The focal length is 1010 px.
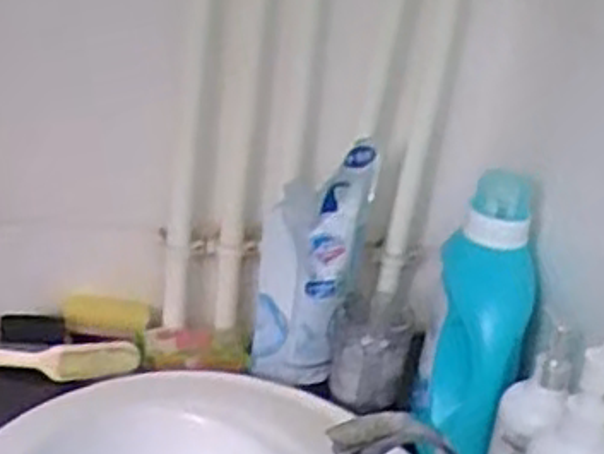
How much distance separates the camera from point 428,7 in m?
0.946

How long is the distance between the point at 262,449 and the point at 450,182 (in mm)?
343

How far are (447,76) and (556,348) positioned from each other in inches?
12.43

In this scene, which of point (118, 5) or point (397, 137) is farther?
point (397, 137)

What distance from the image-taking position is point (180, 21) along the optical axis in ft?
2.981

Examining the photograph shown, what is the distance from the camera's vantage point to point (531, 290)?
88.2 cm

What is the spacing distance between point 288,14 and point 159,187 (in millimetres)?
289

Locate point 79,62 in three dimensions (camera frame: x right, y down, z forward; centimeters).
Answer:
(-19.2, -14.2, 86.8)

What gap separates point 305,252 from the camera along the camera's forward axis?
101.0 centimetres

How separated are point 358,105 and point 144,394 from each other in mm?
358

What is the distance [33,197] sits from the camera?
3.446 ft

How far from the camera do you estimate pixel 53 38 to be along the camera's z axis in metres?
0.790

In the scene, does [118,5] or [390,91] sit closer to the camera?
[118,5]

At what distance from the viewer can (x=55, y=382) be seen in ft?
3.285

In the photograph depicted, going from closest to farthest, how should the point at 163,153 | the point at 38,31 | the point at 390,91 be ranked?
the point at 38,31
the point at 390,91
the point at 163,153

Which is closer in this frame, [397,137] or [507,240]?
[507,240]

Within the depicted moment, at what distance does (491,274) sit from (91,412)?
1.297 feet

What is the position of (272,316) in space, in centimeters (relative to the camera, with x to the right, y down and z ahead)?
(-2.9, 8.9, 101.4)

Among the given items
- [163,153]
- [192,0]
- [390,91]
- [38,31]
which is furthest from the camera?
[163,153]

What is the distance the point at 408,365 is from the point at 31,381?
37.6 cm

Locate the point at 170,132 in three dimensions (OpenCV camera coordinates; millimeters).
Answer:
(-139, -100, 1065)

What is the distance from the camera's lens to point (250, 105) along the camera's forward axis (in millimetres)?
1038

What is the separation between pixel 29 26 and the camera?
0.740 metres
